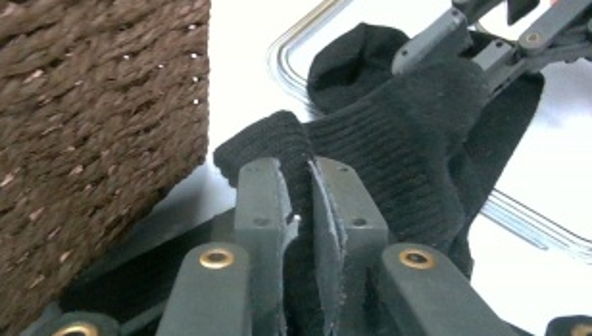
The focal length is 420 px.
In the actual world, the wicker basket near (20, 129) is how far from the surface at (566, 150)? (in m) 0.247
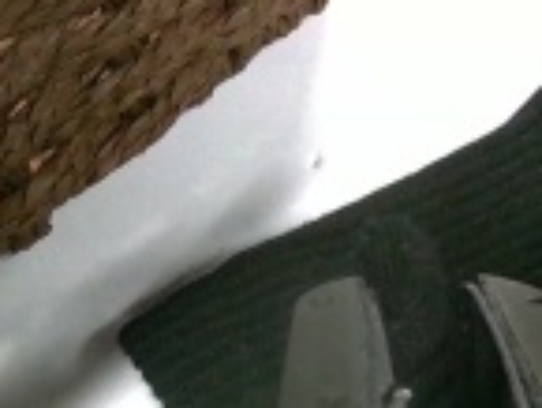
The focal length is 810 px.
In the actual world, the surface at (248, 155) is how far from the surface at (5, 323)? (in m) 0.055
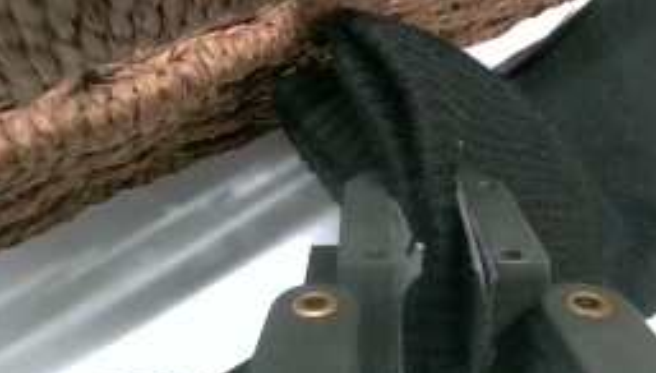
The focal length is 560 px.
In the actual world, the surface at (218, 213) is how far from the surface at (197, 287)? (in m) 0.021
